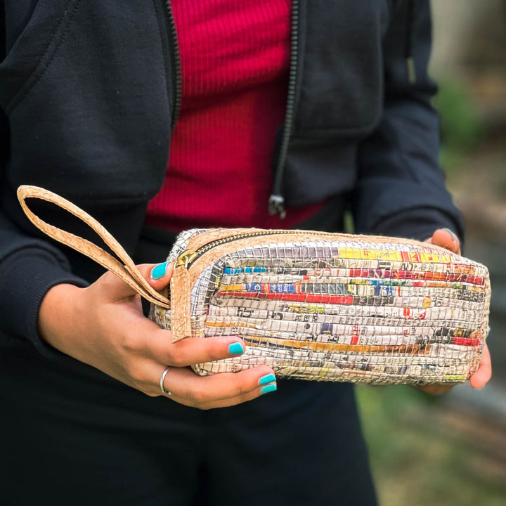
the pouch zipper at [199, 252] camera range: 73 centimeters
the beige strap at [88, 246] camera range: 73 centimeters
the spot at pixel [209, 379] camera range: 71 centimeters
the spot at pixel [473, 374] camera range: 83 centimeters
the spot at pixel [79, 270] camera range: 87 centimeters
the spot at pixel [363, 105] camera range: 94 centimeters
